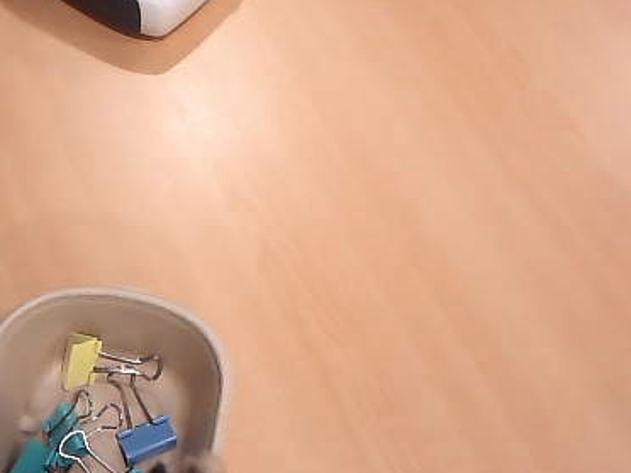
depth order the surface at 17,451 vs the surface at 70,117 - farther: the surface at 70,117
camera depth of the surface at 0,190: 43.5 centimetres
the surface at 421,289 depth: 45.2 centimetres
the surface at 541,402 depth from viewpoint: 43.4 centimetres
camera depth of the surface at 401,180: 48.2 centimetres
